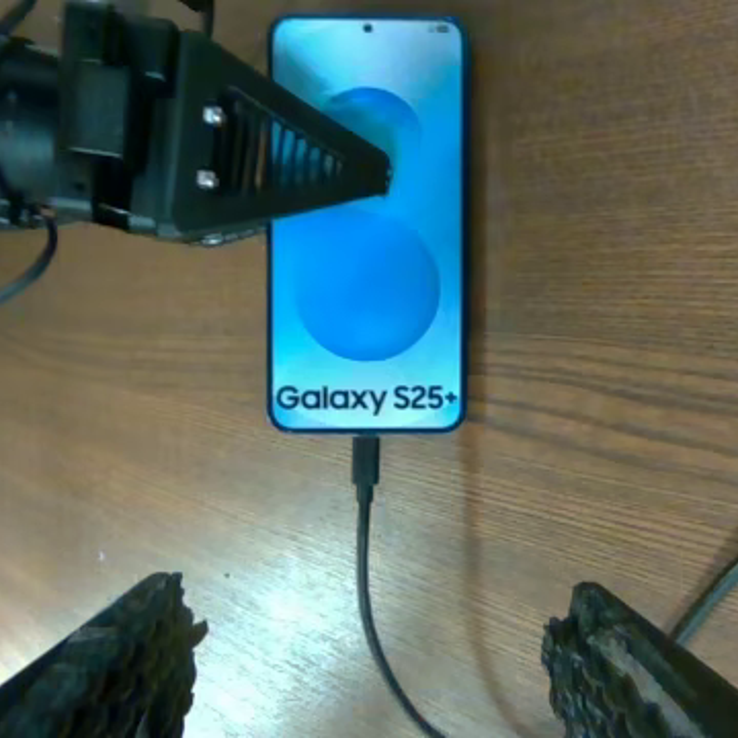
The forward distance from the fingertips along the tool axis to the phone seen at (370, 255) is 17.8 cm.
